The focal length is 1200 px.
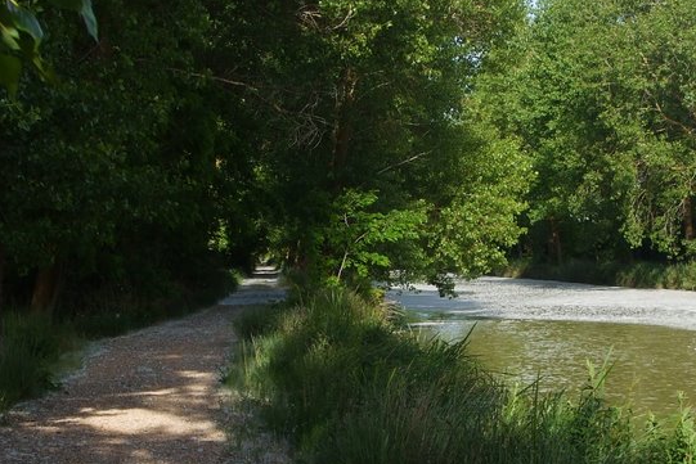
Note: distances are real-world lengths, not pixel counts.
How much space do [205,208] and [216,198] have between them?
400 mm

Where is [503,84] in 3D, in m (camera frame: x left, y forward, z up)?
(-6.14, 47.12, 5.82)

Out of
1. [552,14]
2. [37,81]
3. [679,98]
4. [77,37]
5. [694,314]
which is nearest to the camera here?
[37,81]

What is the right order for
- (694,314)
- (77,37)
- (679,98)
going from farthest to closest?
(679,98) > (694,314) > (77,37)

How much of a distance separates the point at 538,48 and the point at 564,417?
4186 cm

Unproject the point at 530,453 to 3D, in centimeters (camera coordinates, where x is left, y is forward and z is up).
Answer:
(-94, 609, -114)

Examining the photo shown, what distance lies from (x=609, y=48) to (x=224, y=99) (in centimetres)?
2230

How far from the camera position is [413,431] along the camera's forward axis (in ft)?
21.9

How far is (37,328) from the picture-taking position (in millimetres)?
13724

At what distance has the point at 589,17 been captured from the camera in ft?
136

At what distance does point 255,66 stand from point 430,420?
11986 millimetres

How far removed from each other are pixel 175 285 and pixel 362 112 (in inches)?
177

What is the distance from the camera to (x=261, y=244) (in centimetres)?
2697

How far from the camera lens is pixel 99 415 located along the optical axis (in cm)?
975

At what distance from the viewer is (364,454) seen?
665 cm

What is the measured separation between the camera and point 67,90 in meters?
10.2

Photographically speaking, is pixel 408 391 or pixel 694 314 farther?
pixel 694 314

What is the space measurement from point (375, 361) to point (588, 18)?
33.9 metres

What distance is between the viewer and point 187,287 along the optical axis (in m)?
23.6

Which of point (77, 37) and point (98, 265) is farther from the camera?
point (98, 265)

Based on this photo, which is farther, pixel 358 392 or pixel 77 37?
pixel 77 37

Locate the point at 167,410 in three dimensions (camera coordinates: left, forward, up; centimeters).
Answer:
(150, 1006, -150)

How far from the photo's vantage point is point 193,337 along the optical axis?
658 inches
